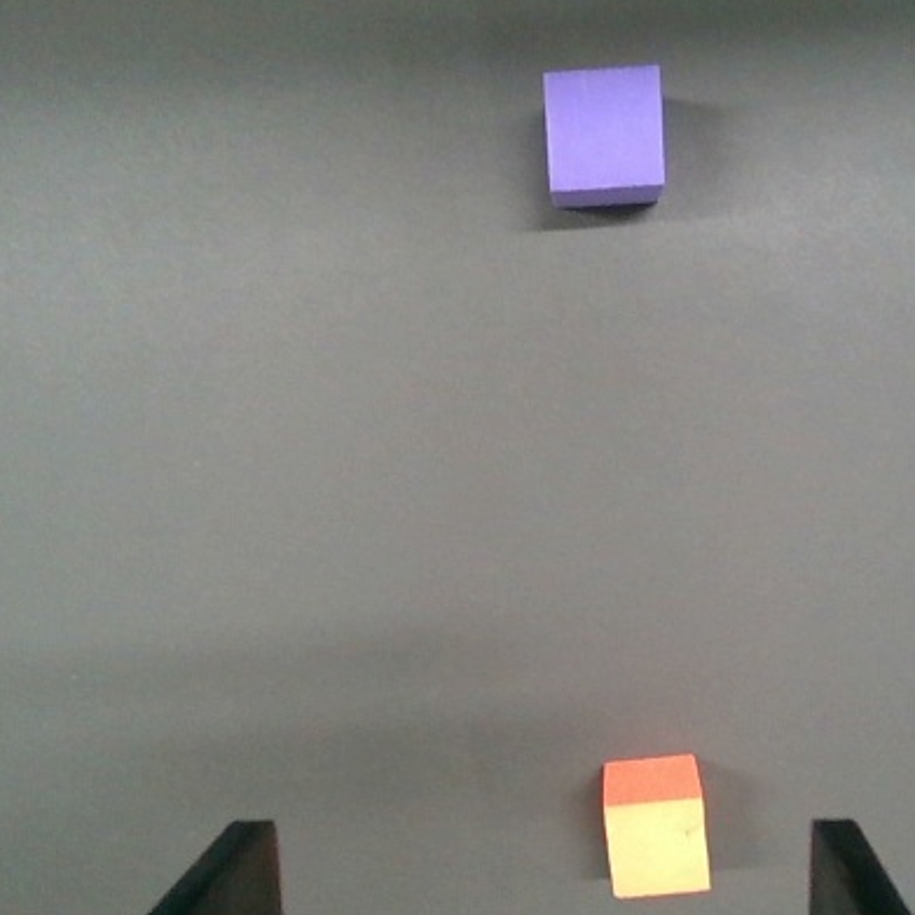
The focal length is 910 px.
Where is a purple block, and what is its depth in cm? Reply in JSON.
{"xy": [604, 113], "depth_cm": 47.2}
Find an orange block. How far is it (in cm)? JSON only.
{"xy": [651, 796], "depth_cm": 55.8}
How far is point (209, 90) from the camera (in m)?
0.530
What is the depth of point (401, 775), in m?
0.612
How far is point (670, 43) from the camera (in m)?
0.520
